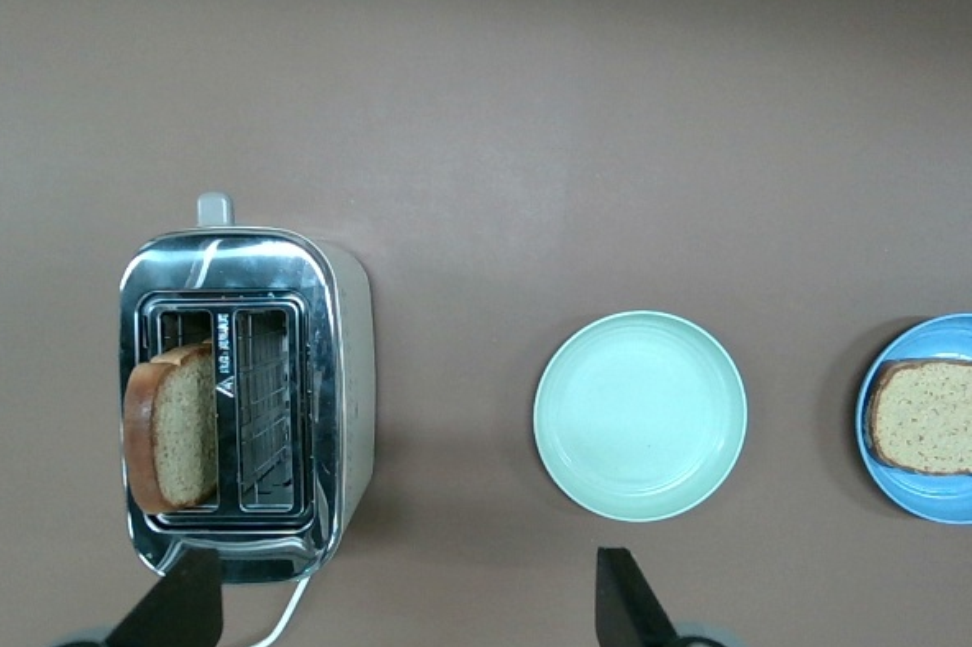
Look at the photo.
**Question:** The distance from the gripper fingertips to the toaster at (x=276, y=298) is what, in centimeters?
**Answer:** 29.4 centimeters

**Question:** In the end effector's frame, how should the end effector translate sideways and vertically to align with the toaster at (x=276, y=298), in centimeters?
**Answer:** left by 10.8 centimeters, then up by 5.5 centimeters

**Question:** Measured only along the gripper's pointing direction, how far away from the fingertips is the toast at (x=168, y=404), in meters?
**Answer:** 0.236 meters

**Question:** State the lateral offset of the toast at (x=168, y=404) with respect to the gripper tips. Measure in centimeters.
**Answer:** left by 16.9 centimeters

